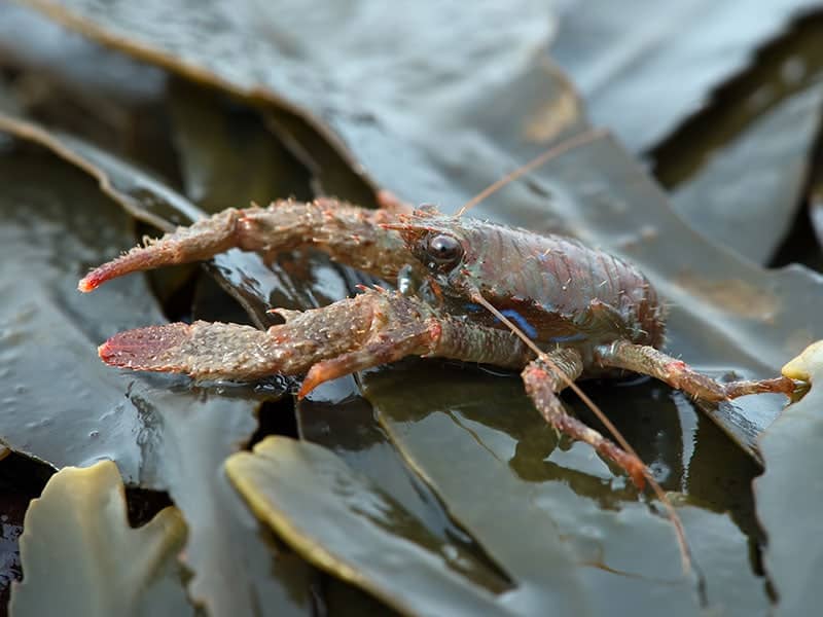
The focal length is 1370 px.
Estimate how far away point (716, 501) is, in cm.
9.8
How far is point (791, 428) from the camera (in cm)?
9.9
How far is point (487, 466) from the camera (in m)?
0.098
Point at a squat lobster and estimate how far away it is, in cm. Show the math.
Position in the image: (433, 307)
Endpoints: (88, 277), (793, 385)
Apparent span = √((793 - 88)² + (385 - 277)²) = 713 px
True span ≈ 5.6 cm
Depth = focal length · true span / apparent span = 1370 · 5.6 / 713 = 10.8 cm
